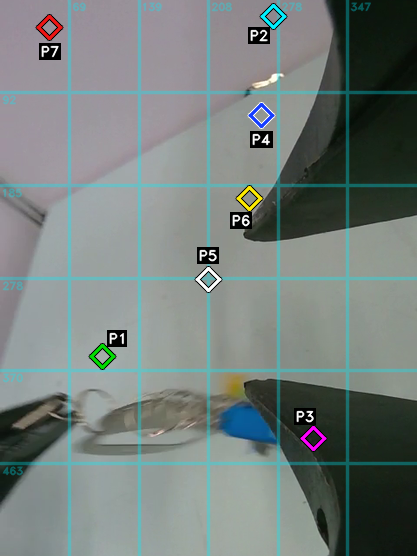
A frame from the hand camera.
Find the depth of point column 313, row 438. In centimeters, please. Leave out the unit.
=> 7.8
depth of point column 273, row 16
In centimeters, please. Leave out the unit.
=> 59.5
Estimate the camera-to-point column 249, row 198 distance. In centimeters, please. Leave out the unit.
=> 53.9
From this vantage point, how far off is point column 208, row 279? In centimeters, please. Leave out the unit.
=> 49.8
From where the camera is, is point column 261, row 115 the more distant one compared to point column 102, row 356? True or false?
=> True
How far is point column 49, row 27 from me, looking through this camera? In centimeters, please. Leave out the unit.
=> 60.7
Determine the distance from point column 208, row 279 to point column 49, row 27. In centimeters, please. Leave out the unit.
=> 47.2
